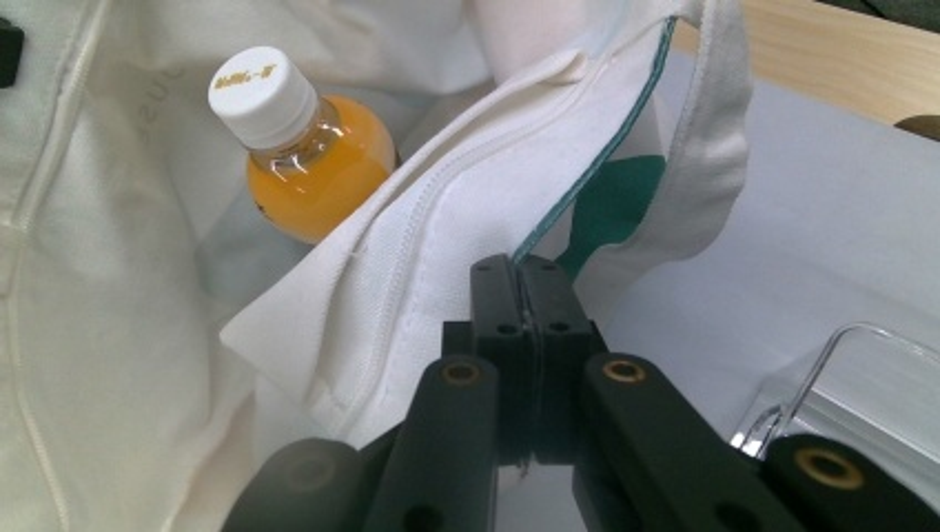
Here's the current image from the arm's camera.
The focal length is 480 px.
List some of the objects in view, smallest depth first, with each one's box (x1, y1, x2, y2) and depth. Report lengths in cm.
orange juice bottle: [208, 47, 395, 244], 16.9 cm
clear plastic container: [732, 324, 940, 512], 22.0 cm

